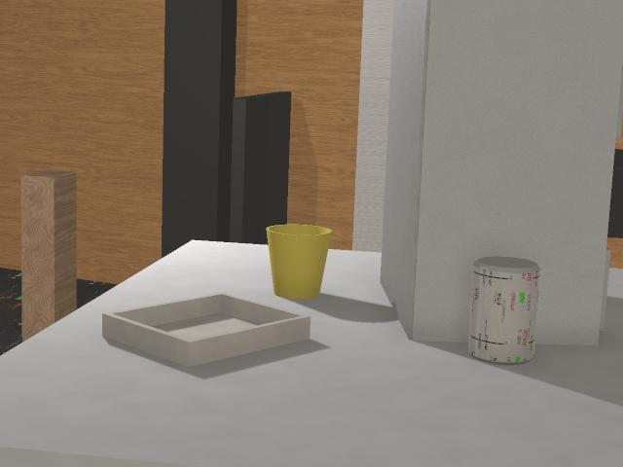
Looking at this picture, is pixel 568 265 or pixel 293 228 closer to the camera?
pixel 568 265

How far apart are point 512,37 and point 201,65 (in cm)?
294.0

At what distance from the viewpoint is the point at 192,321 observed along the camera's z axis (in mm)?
1290

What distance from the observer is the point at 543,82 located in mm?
1207

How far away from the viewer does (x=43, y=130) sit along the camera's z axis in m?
4.98

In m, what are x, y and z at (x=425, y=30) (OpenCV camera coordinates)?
(0.130, -0.231, 1.198)

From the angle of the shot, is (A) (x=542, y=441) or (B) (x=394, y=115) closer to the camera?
(A) (x=542, y=441)

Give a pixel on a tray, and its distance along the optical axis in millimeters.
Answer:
[204, 323], 1284 millimeters

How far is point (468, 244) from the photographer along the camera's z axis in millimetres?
1236

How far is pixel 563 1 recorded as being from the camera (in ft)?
3.91

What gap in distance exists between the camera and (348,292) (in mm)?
1498

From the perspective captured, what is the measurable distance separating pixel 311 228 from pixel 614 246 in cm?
272.6

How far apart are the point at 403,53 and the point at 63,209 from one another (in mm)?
2220

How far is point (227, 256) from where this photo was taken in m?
1.73

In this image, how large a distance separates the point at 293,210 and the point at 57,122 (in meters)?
1.27

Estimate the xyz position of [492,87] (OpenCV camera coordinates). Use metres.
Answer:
(0.207, -0.168, 1.206)

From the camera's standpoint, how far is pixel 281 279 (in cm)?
144.3

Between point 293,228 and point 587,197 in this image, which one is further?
point 293,228
